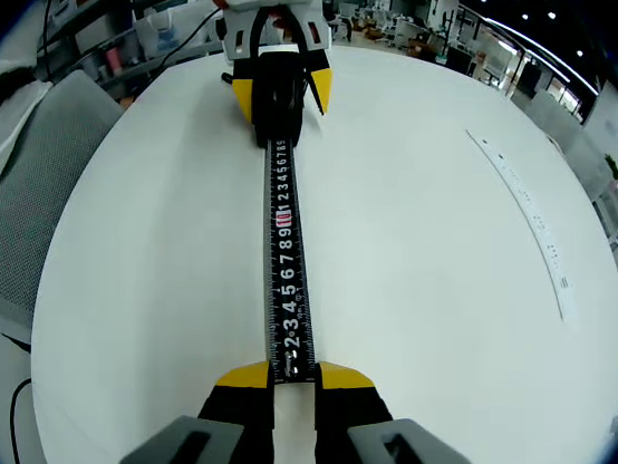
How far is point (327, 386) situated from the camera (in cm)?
7.6

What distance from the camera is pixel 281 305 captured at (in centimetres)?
12.7

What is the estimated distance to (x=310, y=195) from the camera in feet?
0.610

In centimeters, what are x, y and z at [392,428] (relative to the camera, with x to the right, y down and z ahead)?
(2.5, 5.6, 4.7)

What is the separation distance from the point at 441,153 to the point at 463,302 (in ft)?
0.578

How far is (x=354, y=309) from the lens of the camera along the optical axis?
0.458 feet

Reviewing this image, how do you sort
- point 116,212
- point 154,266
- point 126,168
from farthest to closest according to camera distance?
point 126,168
point 116,212
point 154,266

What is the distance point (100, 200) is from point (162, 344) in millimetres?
185

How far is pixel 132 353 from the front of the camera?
0.366 feet

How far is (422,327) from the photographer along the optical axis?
13.4 centimetres

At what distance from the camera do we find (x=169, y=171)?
0.661 ft

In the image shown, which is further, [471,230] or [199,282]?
[471,230]

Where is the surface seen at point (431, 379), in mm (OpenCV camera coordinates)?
(80, 92, 115)

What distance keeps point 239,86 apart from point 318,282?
0.191 meters

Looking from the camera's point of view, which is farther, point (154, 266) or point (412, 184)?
point (412, 184)

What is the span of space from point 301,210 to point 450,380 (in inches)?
6.47

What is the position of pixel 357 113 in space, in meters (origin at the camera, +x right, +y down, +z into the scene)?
(0.061, -0.149, 0.266)

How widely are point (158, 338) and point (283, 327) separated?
0.283 ft

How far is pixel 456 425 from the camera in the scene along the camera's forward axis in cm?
9.4

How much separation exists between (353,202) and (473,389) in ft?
0.566

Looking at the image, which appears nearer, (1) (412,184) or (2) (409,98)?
(1) (412,184)

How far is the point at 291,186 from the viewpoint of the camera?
17.2cm

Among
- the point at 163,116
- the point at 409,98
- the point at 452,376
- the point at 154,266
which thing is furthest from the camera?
the point at 409,98
